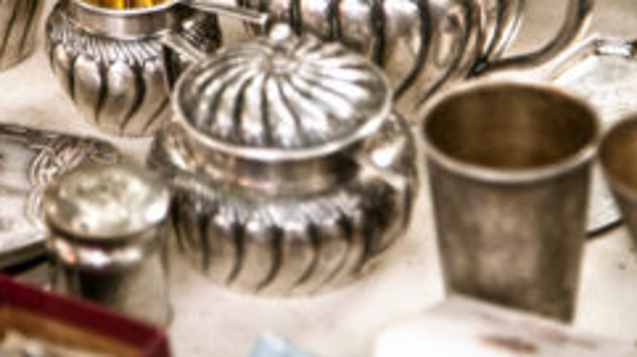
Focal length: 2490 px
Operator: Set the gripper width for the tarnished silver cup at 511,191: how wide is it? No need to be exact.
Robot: approx. 4 centimeters
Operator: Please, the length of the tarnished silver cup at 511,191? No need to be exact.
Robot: approx. 6 centimeters
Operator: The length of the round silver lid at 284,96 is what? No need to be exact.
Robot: approx. 6 centimeters
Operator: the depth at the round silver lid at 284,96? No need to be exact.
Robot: approx. 71 centimeters
